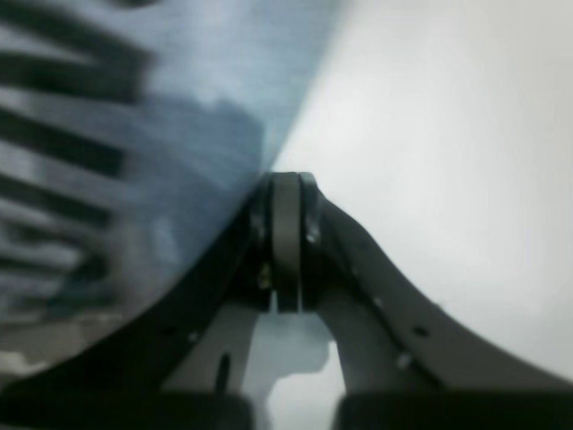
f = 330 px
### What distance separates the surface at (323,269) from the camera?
8.7 centimetres

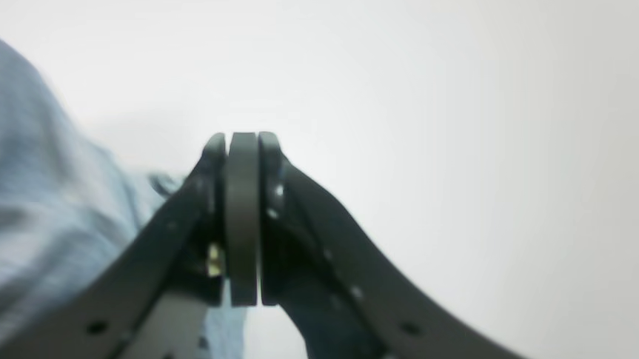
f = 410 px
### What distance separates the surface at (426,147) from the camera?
30.6 centimetres

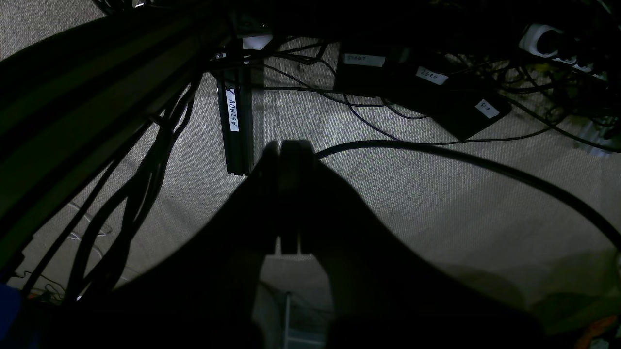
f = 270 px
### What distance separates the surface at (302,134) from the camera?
64.0 centimetres

